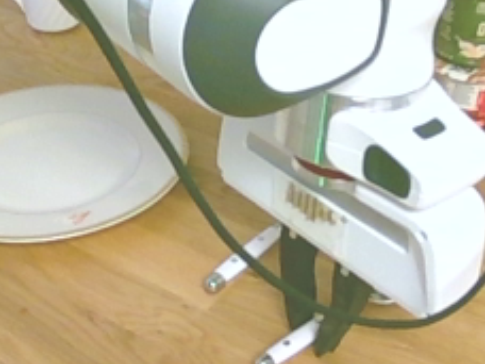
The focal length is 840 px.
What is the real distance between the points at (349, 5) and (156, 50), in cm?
8.8
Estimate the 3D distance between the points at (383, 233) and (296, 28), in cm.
16.3
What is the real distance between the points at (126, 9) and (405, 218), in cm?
18.1
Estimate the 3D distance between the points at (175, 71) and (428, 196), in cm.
14.6
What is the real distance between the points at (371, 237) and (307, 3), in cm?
17.7
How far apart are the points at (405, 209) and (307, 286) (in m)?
0.153
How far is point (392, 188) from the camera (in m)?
0.441
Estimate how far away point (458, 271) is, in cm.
46.1
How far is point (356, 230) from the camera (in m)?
0.498
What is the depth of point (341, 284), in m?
0.540
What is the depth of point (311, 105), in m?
0.451
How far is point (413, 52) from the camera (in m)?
0.435
